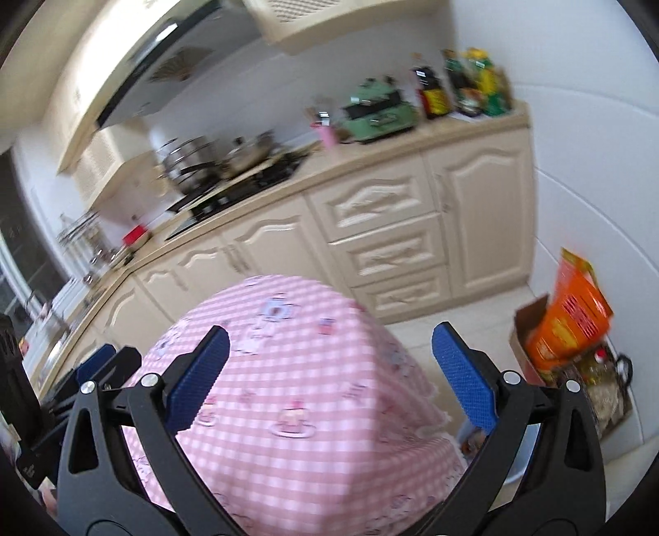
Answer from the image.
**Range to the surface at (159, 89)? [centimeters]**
92.1 centimeters.

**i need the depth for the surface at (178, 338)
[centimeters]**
48.1 centimeters.

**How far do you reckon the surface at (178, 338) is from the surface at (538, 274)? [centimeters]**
129.9 centimeters.

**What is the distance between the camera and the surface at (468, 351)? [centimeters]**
8.4 centimeters.

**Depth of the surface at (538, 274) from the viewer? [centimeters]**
82.9 centimeters.

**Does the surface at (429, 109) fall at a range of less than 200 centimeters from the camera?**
Yes.

